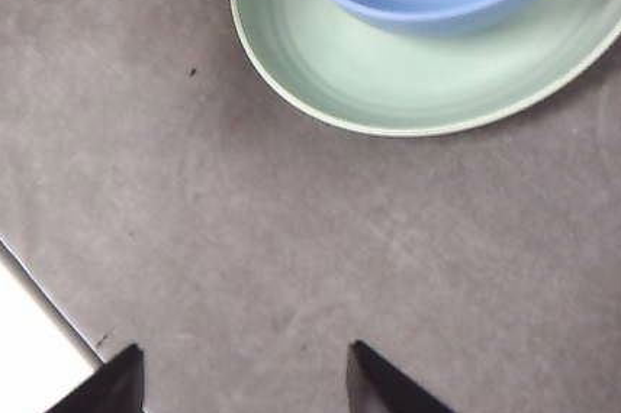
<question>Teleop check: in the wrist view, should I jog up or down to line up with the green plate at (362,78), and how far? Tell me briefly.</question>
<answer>Roughly 1.4 centimetres up.</answer>
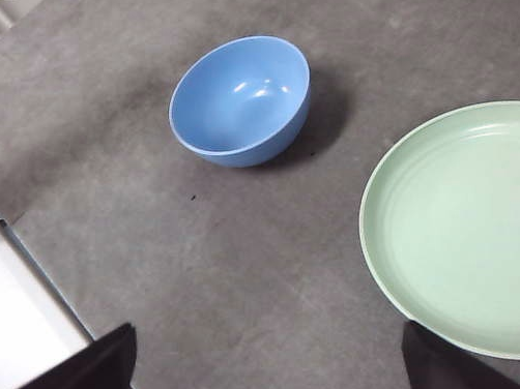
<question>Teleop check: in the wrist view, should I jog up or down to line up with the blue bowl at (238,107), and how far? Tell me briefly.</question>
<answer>Roughly 1.2 centimetres up.</answer>
